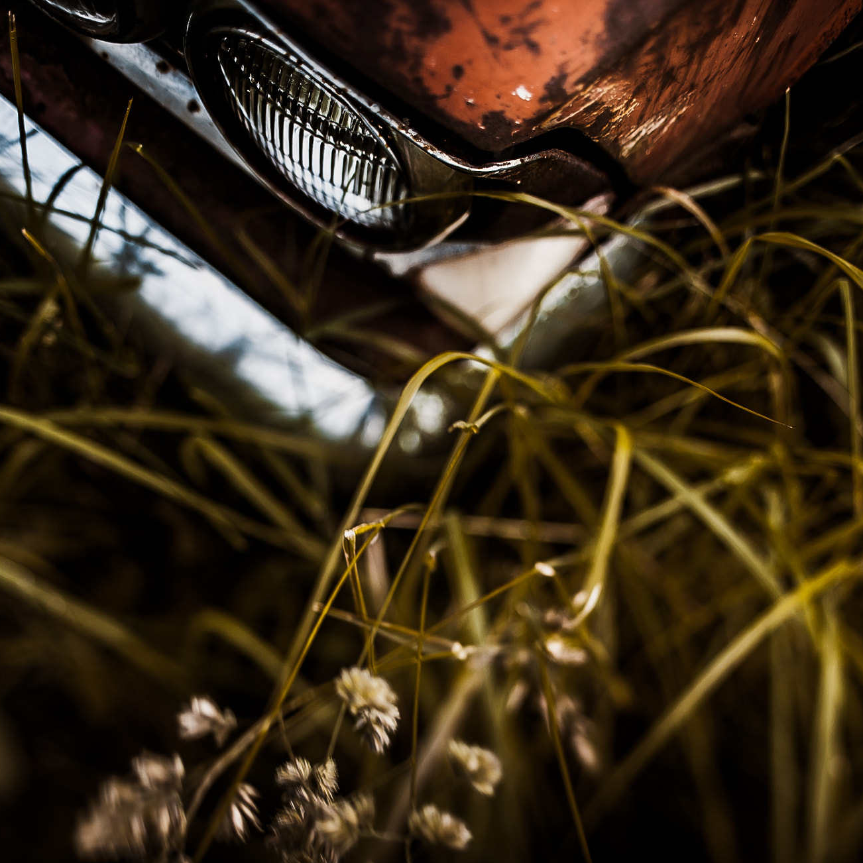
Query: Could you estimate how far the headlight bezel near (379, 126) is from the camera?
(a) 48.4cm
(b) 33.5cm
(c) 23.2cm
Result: b
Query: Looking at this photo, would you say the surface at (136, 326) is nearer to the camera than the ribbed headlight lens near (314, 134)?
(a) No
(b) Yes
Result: a
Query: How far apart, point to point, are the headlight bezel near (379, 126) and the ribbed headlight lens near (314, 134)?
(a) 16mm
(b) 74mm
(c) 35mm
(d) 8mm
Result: c
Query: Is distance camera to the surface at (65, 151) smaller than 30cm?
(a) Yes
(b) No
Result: b
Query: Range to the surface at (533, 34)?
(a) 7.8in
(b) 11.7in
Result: b
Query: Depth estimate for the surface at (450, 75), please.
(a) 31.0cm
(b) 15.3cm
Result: a
